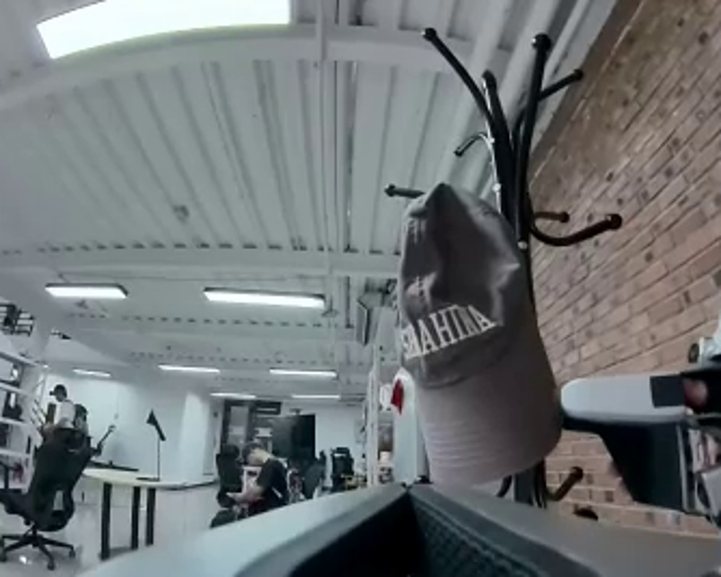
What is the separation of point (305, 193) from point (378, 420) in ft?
6.538

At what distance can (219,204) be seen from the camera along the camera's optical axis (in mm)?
2570

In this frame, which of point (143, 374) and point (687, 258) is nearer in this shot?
point (687, 258)

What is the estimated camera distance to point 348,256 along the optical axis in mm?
3115

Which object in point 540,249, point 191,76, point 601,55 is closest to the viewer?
point 601,55

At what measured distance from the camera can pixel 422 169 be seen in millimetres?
2216

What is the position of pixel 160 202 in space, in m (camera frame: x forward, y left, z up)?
(2.504, 1.625, 0.726)

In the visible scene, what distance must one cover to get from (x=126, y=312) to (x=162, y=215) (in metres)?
2.062

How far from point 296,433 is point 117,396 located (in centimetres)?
274.3

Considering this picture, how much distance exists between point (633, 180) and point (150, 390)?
5.411m

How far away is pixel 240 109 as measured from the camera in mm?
1829

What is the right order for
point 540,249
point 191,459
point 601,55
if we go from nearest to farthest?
point 601,55 → point 540,249 → point 191,459

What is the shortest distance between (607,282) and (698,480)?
105.1 cm

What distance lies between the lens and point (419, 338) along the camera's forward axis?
0.785 feet

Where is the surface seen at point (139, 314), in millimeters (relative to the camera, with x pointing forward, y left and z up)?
(3925, 2892, -266)

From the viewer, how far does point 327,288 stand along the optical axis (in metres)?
3.416

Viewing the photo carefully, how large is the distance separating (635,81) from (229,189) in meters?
2.483

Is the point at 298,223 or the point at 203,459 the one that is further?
the point at 203,459

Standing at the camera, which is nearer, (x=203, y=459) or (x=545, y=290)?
(x=545, y=290)

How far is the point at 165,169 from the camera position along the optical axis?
2207 mm

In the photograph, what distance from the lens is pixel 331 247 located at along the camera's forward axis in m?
3.044

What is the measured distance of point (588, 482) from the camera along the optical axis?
2.800 feet

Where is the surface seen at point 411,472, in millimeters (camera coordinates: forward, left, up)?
(1201, -197, -760)
